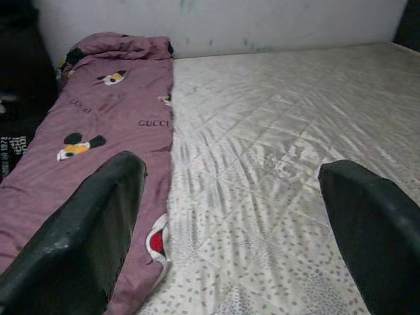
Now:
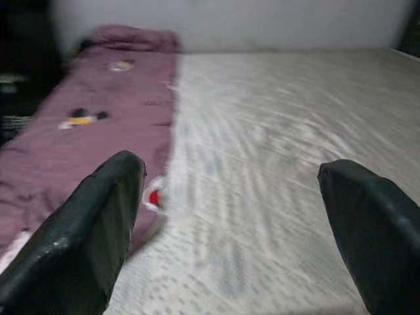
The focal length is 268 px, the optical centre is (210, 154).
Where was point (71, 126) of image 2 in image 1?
[68, 155]
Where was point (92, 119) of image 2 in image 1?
[89, 146]
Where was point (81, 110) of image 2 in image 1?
[77, 135]
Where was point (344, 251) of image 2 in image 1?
on the gripper
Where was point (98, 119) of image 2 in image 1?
[95, 145]
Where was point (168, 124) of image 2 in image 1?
[168, 148]
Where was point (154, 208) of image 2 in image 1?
[159, 256]
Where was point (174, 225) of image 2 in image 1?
[179, 271]
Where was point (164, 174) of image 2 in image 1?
[166, 210]
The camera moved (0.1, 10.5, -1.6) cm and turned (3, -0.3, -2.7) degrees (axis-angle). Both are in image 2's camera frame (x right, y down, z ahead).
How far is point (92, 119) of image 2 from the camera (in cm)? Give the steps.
Same point in image 1: (89, 146)
Lens distortion: small
Corrected for the turn = (89, 146) rotated by (-3, 0.3, 2.7) degrees = (91, 154)
Shift in y = 154 - 119 = 35 px
Pixels from centre = 154 - 154 = 0 px
Depth = (focal length * move down - pixels from centre * move ahead) / shift = (268 * 10.5 - 0 * (-1.6)) / 35 = (2814 - 0) / 35 = 2814 / 35 = 80.4 cm
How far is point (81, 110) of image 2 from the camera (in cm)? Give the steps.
Same point in image 1: (77, 135)
Lens distortion: small
Corrected for the turn = (77, 135) rotated by (-3, 0.3, 2.7) degrees = (80, 143)
Shift in y = 143 - 110 = 33 px
Pixels from centre = 143 - 154 = -11 px
Depth = (focal length * move down - pixels from centre * move ahead) / shift = (268 * 10.5 - (-11) * (-1.6)) / 33 = (2814 - 17.6) / 33 = 2796.4 / 33 = 84.7 cm
